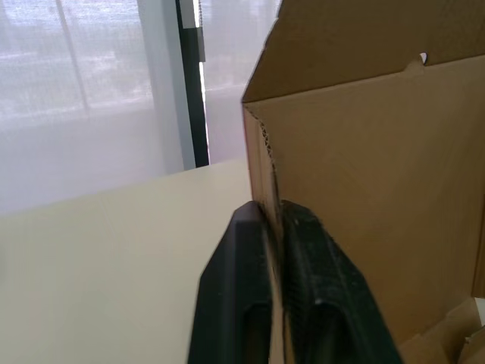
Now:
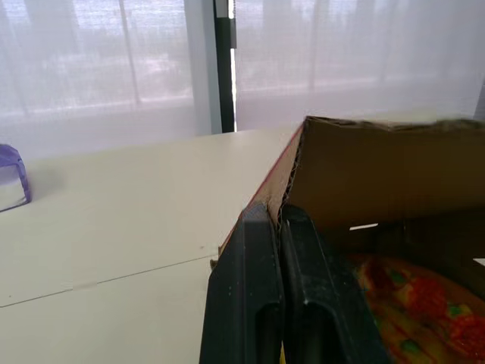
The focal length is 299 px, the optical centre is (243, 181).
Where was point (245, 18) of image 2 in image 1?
[215, 27]
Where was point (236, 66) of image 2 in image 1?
[207, 81]
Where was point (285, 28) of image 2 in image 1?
[259, 38]
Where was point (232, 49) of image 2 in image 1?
[200, 63]
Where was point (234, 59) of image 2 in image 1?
[205, 74]
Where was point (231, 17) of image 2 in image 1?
[198, 25]
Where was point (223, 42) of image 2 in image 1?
[191, 55]
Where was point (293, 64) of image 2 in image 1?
hidden
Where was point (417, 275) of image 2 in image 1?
out of view
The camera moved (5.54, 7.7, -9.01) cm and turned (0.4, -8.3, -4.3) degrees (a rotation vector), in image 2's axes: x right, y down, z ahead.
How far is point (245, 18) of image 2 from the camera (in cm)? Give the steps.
Match in image 1: (215, 27)
Lens distortion: small
With the camera's turn undone = (215, 27) rotated by (-0.4, 8.3, 4.3) degrees = (270, 30)
Parallax in x = 270 - 245 = 25 px
Pixels from centre = 270 - 243 = 27 px
Depth = (focal length * move right - pixels from centre * move ahead) / parallax = (299 * 5.54 - 27 * (-9.01)) / 25 = (1656.46 - (-243.27)) / 25 = 1899.73 / 25 = 76.0 cm
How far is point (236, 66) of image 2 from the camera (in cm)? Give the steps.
Match in image 1: (207, 81)
Lens distortion: small
With the camera's turn undone = (207, 81) rotated by (-0.4, 8.3, 4.3) degrees = (258, 83)
Parallax in x = 258 - 236 = 22 px
Pixels from centre = 258 - 243 = 15 px
Depth = (focal length * move right - pixels from centre * move ahead) / parallax = (299 * 5.54 - 15 * (-9.01)) / 22 = (1656.46 - (-135.15)) / 22 = 1791.61 / 22 = 81.4 cm
